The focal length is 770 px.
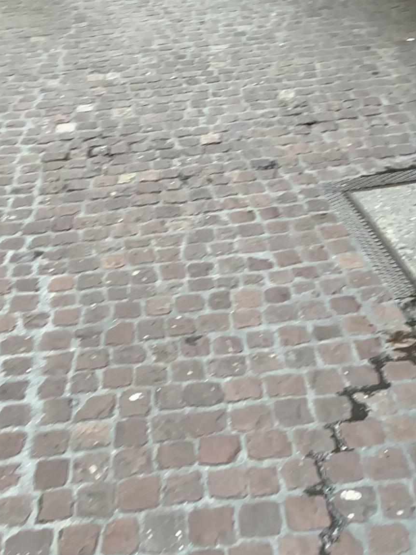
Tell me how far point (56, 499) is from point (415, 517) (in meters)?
0.84

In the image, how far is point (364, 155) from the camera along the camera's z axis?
3.31m

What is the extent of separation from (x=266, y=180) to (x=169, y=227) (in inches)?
20.2

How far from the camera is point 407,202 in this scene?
9.71ft

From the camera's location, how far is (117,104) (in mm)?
3991

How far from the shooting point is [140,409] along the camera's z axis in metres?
2.13

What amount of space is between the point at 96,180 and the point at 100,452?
5.13ft

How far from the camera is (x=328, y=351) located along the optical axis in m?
2.28

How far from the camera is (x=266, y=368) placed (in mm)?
2233

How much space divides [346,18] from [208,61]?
1052 millimetres

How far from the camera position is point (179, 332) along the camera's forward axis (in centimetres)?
240

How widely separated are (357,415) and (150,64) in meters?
2.99

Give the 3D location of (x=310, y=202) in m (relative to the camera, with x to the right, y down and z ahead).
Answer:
(0.40, -0.29, 3.00)

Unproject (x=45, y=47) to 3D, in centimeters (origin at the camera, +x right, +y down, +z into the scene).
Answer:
(-104, -148, 485)

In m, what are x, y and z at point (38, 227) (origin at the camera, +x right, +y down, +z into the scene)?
(-0.66, -0.19, 2.99)

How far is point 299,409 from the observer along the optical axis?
2.08 meters

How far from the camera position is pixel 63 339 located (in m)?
2.41
